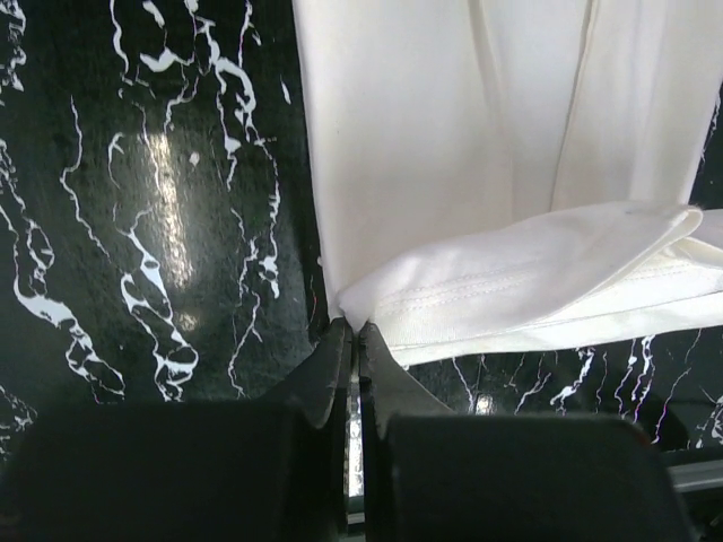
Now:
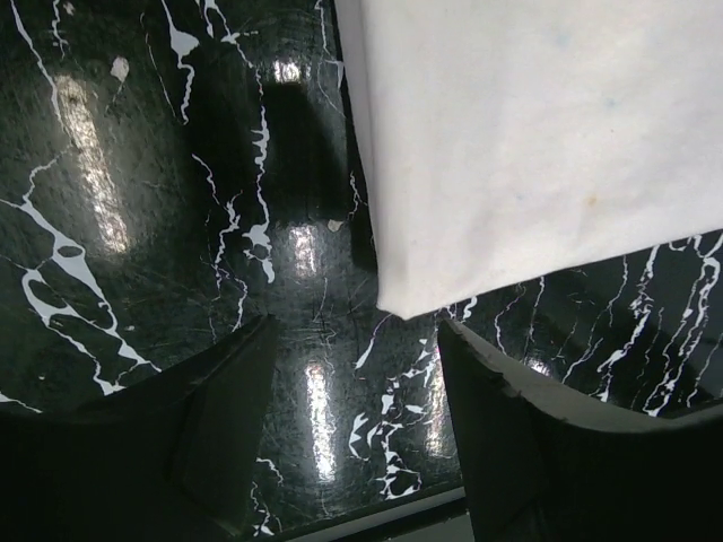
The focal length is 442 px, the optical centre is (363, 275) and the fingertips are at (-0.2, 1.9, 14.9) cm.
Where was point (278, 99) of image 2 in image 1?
[286, 178]
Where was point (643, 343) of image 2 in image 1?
[592, 383]
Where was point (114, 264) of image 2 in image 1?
[176, 275]
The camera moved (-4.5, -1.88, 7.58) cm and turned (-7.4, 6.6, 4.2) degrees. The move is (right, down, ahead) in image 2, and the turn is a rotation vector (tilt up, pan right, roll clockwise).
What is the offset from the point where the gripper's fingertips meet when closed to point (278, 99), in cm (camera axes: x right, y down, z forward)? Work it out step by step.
Same point in image 1: (286, 178)
Lens distortion: small
With the camera's turn undone = (286, 178) rotated by (7.4, -6.6, -4.2) degrees = (219, 121)
Disparity in x = 219 - 278 = -59 px
Pixels from centre = 219 - 363 = -144 px
Depth = (focal length · move right - pixels from centre · move ahead) / disparity = (442 · (-4.5) - (-144) · 7.58) / (-59) = (-1989 - (-1091.52)) / (-59) = -897.48 / (-59) = 15.2 cm
Right of the camera = (x - centre x) · depth / focal length = (278 - 363) · 15.2 / 442 = -2.9 cm
Down from the camera = (y - centre y) · depth / focal length = (99 - 275) · 15.2 / 442 = -6.1 cm
Offset = (right, down, depth) - fingertips = (-2.9, -6.1, 15.2) - (-0.2, 1.9, 14.9) = (-2.7, -8.0, 0.3) cm
If I closed now, would that point be between the fingertips? no
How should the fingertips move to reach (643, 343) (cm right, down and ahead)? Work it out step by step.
Same point in image 1: (592, 383)
Lens distortion: small
With the camera's turn undone = (592, 383) rotated by (7.4, -6.6, -4.2) degrees = (532, 306)
Disparity in x = 532 - 643 = -111 px
Pixels from centre = 532 - 363 = 169 px
Depth = (focal length · move right - pixels from centre · move ahead) / disparity = (442 · (-4.5) - 169 · 7.58) / (-111) = (-1989 - 1281.02) / (-111) = -3270.02 / (-111) = 29.5 cm
Right of the camera ≈ 19.0 cm
Down from the camera ≈ 4.6 cm
Offset = (right, down, depth) - fingertips = (19.0, 4.6, 29.5) - (-0.2, 1.9, 14.9) = (19.2, 2.7, 14.6) cm
If I closed now, would that point be between the fingertips? no
